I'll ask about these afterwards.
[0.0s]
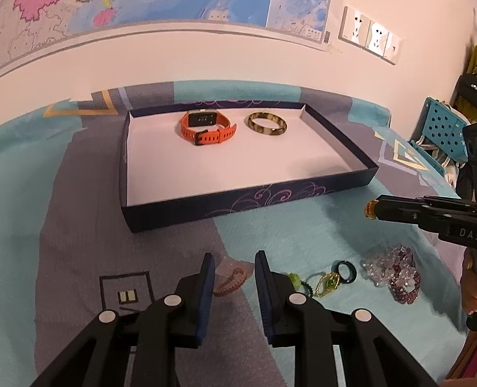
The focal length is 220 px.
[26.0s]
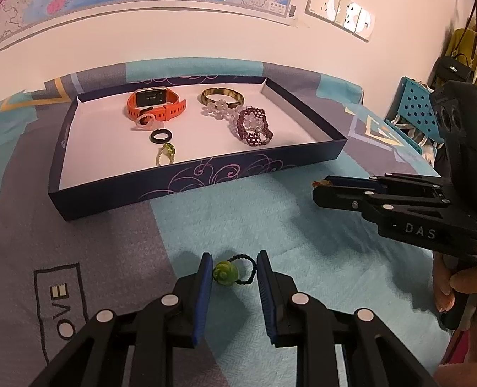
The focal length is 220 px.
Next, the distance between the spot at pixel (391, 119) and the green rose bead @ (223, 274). Roughly 984 mm.
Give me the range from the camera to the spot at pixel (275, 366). Roughly 95 mm.
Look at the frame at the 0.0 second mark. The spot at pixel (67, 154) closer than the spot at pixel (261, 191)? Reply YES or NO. NO.
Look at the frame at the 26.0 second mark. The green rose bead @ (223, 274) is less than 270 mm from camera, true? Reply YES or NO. YES.
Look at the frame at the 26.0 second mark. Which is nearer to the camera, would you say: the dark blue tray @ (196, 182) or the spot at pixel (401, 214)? The spot at pixel (401, 214).
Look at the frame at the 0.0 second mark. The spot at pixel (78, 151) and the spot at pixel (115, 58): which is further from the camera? The spot at pixel (115, 58).
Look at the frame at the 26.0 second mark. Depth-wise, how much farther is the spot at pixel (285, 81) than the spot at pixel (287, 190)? Roughly 223 mm.
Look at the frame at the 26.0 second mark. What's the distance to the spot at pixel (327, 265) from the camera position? Roughly 149 mm.
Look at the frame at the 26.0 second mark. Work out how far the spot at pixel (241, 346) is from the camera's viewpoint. Roughly 101 mm.
